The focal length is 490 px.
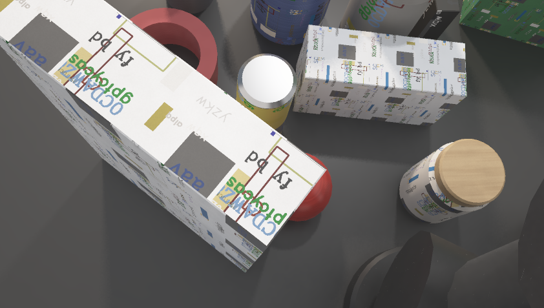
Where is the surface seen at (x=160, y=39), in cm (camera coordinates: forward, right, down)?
(56.6, -12.8, -13.2)

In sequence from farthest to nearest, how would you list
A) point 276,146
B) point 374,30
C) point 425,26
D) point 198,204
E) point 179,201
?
point 425,26 > point 374,30 > point 179,201 > point 198,204 > point 276,146

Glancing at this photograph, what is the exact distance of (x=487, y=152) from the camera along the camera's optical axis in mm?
460

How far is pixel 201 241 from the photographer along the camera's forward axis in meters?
0.520

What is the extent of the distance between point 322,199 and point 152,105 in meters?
0.267

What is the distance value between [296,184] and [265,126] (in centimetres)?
3.5

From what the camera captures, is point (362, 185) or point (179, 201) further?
point (362, 185)

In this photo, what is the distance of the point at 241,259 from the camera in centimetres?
39.9

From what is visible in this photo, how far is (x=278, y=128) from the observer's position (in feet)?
1.636

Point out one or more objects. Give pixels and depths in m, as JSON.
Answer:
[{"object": "box", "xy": [161, 122], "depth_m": 0.255}, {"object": "can", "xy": [267, 88], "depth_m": 0.429}, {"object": "jar", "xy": [452, 181], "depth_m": 0.449}]

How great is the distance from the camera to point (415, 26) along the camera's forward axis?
0.584 meters

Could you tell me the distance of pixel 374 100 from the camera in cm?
52.0

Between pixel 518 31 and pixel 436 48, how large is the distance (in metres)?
0.175

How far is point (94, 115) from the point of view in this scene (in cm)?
26.4

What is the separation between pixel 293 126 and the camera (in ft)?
1.853

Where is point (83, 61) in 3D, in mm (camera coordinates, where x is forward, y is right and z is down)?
(260, -100, -49)

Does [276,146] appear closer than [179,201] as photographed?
Yes

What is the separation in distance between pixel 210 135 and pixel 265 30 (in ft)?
1.133
